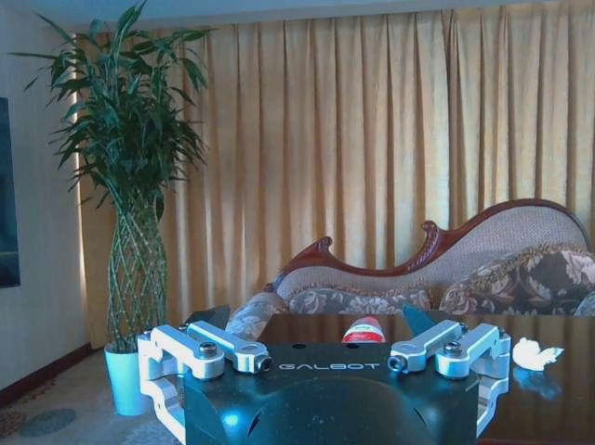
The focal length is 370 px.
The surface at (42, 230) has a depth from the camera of 2.34 metres.
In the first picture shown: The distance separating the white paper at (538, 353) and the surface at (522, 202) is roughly 1.65 metres.
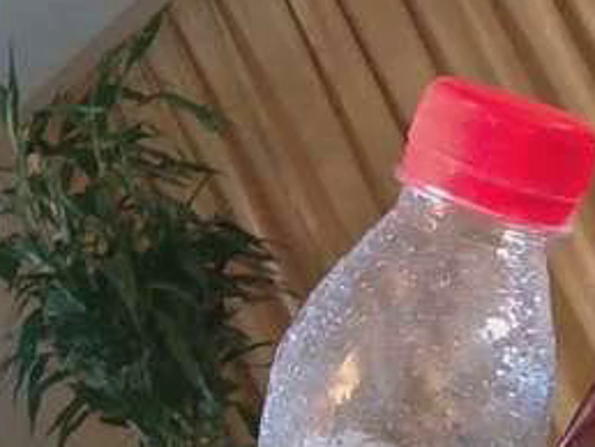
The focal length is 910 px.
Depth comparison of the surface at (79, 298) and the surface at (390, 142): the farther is the surface at (390, 142).
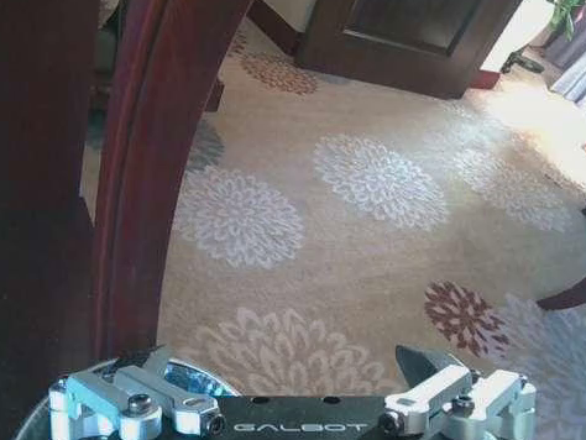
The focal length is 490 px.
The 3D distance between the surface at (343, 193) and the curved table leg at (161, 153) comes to 0.93 metres.
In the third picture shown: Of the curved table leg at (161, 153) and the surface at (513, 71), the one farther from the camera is the surface at (513, 71).
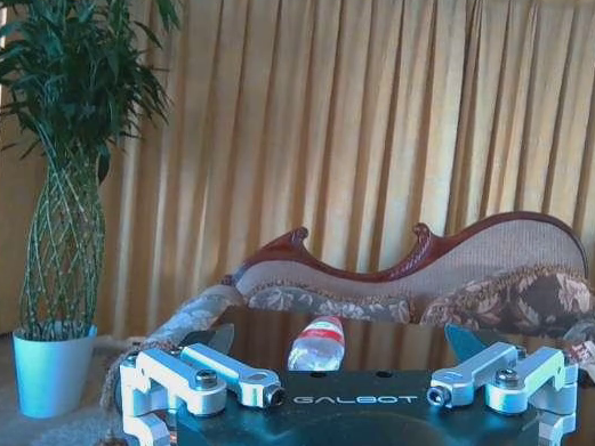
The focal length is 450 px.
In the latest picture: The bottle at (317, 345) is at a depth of 0.60 metres.
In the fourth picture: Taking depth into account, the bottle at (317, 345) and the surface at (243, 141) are 2.18 metres apart.
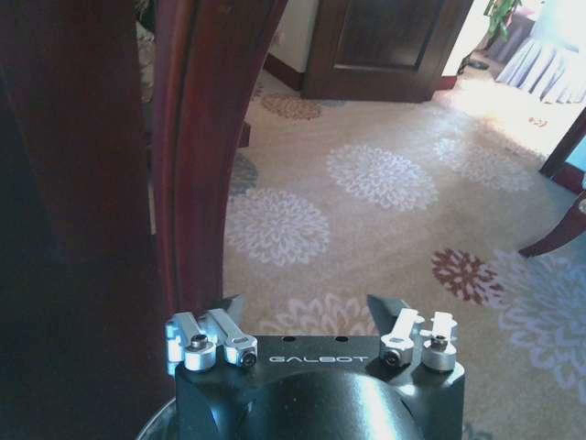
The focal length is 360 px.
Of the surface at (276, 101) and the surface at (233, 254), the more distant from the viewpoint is the surface at (276, 101).
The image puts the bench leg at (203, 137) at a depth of 0.29 metres.
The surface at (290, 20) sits 1.80 metres from the camera.
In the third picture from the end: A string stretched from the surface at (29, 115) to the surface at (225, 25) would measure 0.48 metres.
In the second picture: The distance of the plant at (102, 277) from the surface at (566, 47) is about 1.26 metres.
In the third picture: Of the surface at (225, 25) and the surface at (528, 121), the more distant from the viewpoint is the surface at (528, 121).
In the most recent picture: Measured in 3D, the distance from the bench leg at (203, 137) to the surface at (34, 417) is 0.52 metres.
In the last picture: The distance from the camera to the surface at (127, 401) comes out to 0.56 metres.
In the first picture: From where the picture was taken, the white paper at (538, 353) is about 0.55 metres away.
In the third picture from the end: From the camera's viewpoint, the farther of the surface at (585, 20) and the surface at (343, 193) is the surface at (585, 20).
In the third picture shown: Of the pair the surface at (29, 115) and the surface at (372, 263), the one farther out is the surface at (372, 263).
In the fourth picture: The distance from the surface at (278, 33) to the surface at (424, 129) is 1.00 metres.
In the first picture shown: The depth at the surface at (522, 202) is 1.94 metres.
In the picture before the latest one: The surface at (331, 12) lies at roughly 2.59 metres from the camera.
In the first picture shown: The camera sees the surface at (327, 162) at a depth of 2.55 metres.
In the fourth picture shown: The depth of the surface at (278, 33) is 2.61 metres.
